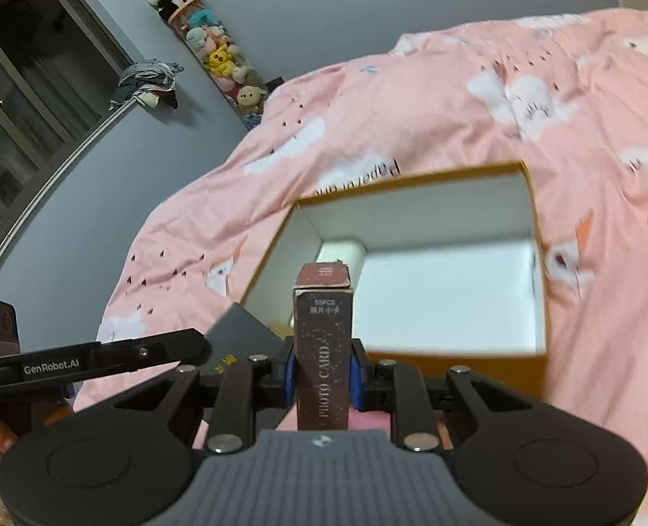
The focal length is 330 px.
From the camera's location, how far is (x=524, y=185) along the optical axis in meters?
0.30

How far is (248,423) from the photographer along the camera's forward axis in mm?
62

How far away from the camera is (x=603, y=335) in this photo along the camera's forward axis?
200 mm

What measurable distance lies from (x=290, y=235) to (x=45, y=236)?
126.8 centimetres

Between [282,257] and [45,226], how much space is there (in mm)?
1285

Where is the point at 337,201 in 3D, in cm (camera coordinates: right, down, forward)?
(1.7, -8.0, 42.7)

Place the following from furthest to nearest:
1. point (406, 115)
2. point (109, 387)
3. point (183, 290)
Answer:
1. point (183, 290)
2. point (406, 115)
3. point (109, 387)

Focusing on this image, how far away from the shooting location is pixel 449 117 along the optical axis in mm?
451

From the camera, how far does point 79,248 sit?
1.18 metres

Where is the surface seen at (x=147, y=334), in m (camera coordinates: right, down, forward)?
(-0.274, 0.111, 0.458)

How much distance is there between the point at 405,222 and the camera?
41.7cm

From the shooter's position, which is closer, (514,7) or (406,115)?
(406,115)

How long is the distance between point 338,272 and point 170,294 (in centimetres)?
51.6

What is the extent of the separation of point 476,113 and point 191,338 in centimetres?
49.4

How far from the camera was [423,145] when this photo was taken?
1.563 feet

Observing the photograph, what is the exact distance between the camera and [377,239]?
0.46 metres

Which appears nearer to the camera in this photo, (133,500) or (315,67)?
(133,500)
